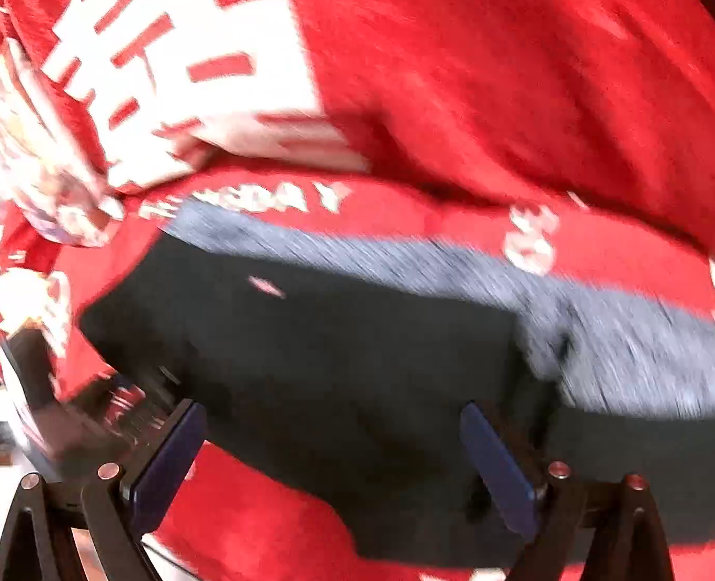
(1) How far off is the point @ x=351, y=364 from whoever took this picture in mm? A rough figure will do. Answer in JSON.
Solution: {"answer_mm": 200}
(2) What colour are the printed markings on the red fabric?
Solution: The printed markings on the red fabric are white.
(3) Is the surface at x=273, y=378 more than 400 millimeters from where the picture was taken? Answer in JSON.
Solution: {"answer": false}
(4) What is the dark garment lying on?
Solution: A red fabric.
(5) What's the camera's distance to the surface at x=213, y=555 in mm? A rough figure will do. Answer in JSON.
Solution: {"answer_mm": 187}
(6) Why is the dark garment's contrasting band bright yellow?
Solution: The contrasting band on the dark garment is not yellow but a greyish blue.
